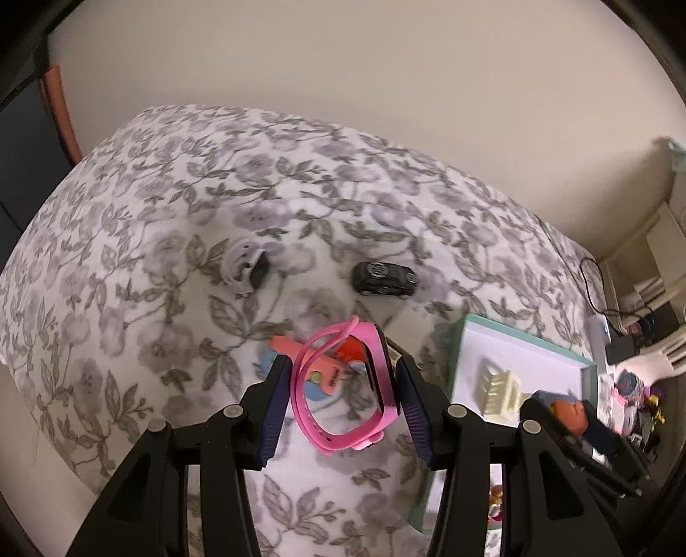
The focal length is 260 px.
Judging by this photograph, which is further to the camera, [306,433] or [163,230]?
[163,230]

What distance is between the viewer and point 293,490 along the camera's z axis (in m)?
0.185

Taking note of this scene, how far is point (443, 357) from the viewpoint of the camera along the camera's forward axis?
26.5 centimetres

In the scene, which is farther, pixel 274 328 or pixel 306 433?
pixel 274 328

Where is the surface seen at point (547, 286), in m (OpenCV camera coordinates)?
(0.340, -0.013, 0.339)

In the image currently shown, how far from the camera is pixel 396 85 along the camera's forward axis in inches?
13.84

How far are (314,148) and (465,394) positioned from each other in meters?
0.418

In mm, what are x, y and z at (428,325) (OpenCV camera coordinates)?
(85, 31, 251)

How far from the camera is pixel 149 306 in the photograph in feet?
0.774

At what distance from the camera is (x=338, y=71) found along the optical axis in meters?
0.357

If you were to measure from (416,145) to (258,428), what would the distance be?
519 mm

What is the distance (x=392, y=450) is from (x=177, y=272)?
29.7cm

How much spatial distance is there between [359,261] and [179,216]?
246 millimetres

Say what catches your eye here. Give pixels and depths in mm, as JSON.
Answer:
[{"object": "pink watch", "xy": [343, 386], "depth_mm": 237}]

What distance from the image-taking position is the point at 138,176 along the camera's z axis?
1.048ft

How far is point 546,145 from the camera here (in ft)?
1.082

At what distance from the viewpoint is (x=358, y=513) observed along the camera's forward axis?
7.13 inches

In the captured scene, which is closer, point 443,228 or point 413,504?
point 413,504
